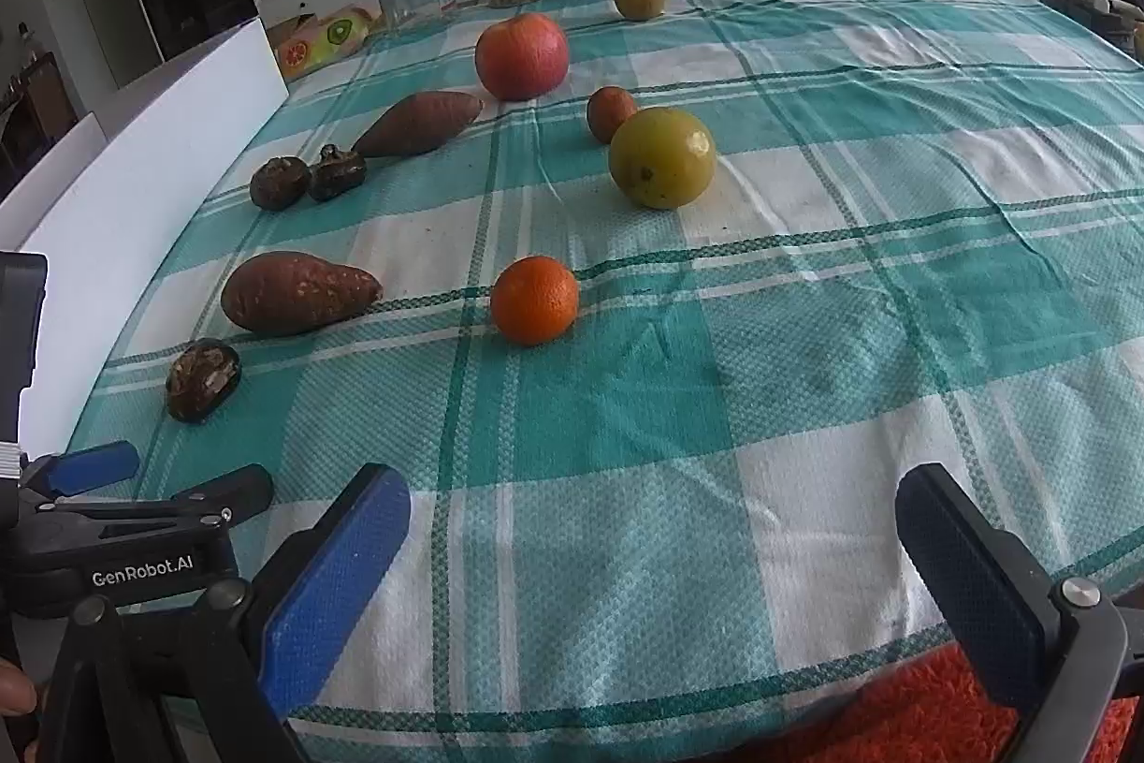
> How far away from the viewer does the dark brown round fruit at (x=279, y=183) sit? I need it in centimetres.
32.4 centimetres.
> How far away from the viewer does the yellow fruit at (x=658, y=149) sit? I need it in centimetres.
25.4 centimetres.
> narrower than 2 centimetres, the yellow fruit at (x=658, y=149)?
Nope.
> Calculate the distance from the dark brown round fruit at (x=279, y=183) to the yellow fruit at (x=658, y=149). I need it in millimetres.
263 millimetres.
